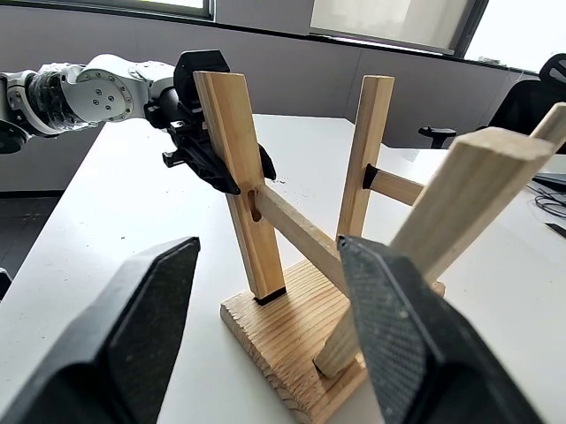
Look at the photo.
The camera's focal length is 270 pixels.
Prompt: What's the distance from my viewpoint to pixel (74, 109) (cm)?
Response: 28.5

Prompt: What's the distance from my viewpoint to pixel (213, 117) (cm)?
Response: 19.9

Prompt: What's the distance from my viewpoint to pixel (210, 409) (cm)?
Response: 21.3

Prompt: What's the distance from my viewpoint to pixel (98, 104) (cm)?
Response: 28.2

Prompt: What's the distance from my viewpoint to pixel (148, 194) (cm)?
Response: 44.2

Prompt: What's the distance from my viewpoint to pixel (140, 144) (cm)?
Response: 58.7

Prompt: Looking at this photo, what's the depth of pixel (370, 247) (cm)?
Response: 8.1

